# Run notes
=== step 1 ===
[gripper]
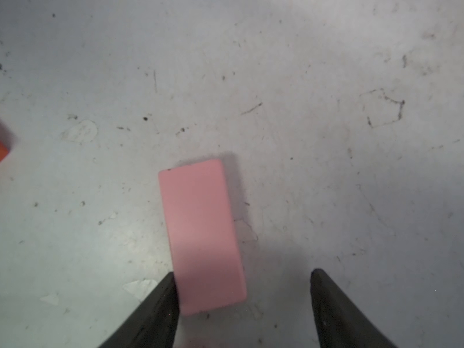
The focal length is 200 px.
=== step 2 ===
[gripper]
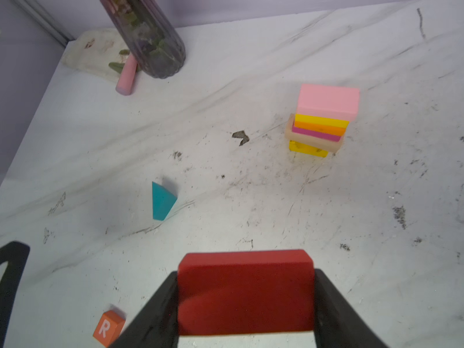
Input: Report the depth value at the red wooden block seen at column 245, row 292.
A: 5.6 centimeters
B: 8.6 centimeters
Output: B
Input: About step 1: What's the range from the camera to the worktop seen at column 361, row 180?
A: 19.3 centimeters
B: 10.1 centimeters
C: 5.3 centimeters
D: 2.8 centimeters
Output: B
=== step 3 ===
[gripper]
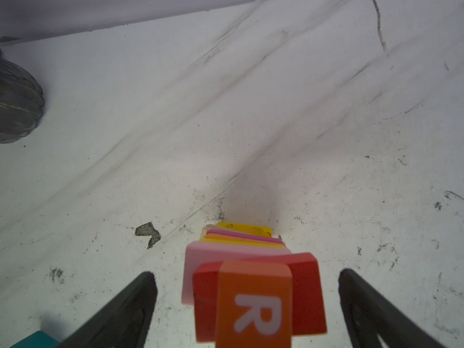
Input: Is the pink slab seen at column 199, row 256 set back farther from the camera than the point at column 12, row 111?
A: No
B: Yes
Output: A
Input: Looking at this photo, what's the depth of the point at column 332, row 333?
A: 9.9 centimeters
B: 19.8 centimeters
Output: B
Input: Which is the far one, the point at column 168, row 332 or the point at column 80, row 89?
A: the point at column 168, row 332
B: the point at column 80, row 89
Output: B
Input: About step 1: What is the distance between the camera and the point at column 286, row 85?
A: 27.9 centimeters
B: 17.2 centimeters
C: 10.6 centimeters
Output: C
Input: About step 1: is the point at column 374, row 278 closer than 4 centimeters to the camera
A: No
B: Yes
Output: A
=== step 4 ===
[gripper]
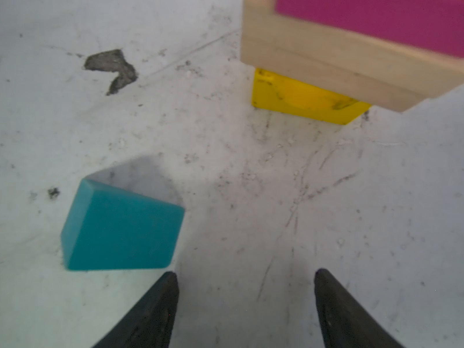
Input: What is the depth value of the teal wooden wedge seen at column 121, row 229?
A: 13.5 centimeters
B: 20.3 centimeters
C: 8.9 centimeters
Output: C
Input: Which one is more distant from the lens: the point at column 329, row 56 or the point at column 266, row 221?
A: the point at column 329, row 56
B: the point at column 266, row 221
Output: B
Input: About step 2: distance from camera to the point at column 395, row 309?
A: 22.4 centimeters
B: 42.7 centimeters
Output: A
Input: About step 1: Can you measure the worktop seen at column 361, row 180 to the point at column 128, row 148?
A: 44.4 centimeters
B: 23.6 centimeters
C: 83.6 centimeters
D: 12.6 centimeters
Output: D
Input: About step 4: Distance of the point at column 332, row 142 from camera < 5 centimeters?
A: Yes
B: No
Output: B
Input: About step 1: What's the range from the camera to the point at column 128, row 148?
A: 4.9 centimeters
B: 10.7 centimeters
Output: B
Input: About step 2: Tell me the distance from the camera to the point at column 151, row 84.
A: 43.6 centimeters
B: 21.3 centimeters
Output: A
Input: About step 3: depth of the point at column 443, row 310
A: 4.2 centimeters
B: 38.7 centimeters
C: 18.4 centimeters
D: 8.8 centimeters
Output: C
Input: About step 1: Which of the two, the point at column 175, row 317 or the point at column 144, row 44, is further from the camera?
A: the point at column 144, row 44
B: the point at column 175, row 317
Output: A
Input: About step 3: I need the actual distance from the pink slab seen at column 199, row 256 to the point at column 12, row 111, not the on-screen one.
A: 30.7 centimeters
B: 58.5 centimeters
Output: A
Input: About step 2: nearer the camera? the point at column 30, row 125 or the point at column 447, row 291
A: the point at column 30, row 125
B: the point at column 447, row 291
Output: B
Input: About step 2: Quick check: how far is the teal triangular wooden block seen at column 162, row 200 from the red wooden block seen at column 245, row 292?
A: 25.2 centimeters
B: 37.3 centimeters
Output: A
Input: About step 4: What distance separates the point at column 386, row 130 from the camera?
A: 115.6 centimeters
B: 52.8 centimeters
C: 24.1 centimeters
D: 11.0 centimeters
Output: D
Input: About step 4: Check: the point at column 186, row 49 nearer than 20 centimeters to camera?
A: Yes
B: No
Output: A
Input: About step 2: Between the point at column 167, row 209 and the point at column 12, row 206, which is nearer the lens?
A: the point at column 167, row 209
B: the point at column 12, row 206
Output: A
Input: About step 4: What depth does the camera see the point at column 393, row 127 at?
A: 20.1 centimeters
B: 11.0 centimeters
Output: B
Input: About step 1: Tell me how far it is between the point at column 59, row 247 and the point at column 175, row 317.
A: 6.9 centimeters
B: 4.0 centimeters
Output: A
